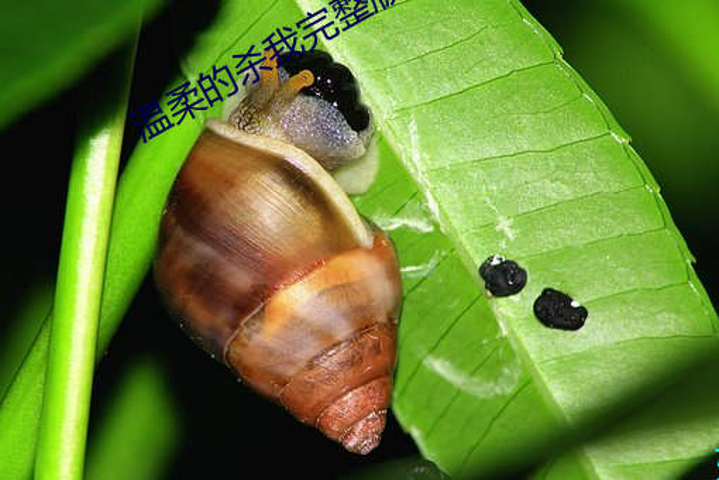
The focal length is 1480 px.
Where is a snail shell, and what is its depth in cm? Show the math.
Position in the image: (282, 274)
Opposite edges: (209, 122), (367, 452)
Apparent span = √((367 − 209)² + (452 − 122)²) = 366 px
Real span ≈ 2.9 cm
Depth = focal length × real span ÷ apparent span = 1480 × 2.9 ÷ 366 = 11.7 cm
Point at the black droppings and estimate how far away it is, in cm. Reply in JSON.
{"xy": [558, 311], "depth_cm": 10.9}
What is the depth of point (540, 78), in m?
0.106
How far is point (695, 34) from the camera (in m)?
0.112
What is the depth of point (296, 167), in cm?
12.0
